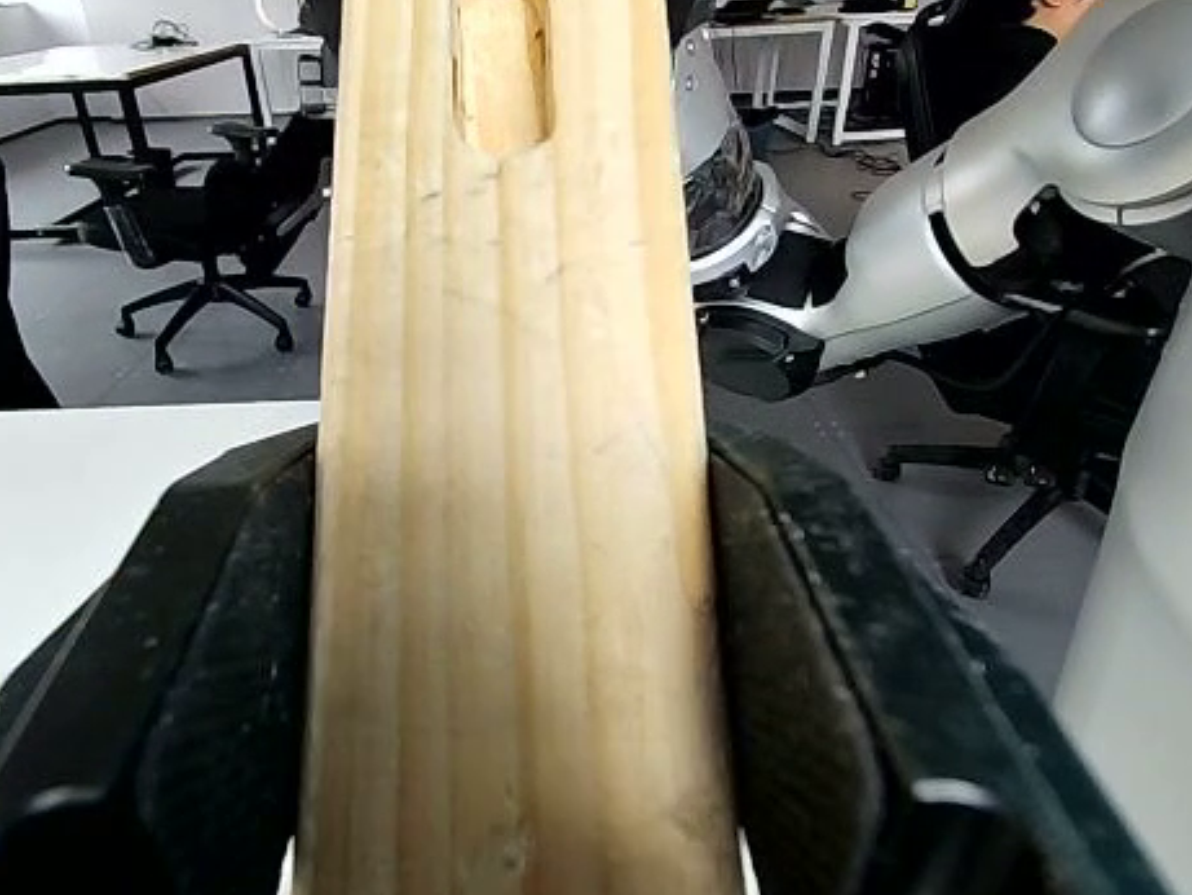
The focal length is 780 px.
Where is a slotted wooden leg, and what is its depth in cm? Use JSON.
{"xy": [518, 785], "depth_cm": 6.9}
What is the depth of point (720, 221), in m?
0.339
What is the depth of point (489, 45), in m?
0.093
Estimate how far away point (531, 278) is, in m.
0.082
